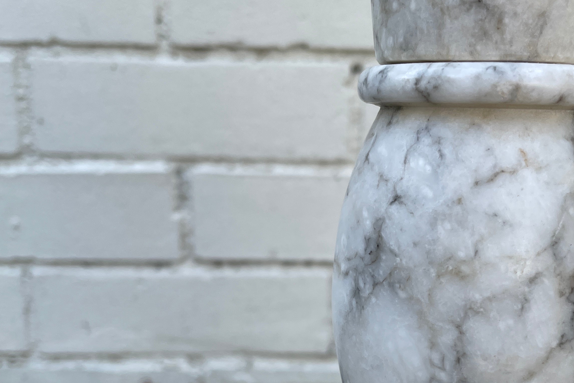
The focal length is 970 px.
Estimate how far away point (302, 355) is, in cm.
84.2
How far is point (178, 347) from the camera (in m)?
0.834
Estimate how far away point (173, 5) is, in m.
0.744
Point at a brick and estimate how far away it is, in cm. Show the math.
Pixel: (192, 107)
Endpoints: (34, 104), (347, 111)
Apparent size = sqrt((347 - 34)^2 + (111 - 104)^2) = 313 px
Real size: about 24.7 cm
Distance = focal length * real size / apparent size = 970 * 24.7 / 313 = 76.5 cm
